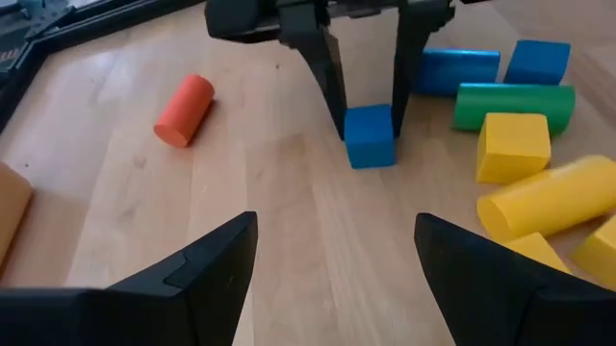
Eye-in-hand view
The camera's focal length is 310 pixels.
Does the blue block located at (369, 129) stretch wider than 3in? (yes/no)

No.

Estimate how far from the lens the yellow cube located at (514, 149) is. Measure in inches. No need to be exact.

6in.

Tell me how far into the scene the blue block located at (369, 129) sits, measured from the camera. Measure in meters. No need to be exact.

0.19m.

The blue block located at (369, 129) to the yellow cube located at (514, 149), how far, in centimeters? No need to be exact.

8cm.

